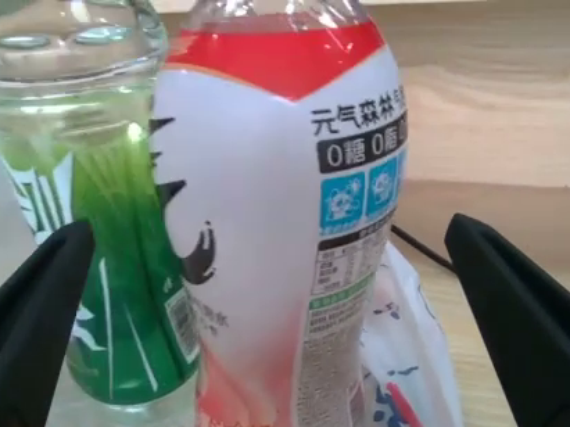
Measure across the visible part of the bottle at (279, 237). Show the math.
Actual size ≈ 5.3 cm
Endpoints: (169, 237), (386, 237)
Size in the image = 386 - 169 = 217 px
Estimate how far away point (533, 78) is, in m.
0.357
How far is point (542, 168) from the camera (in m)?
0.391
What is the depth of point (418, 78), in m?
0.379
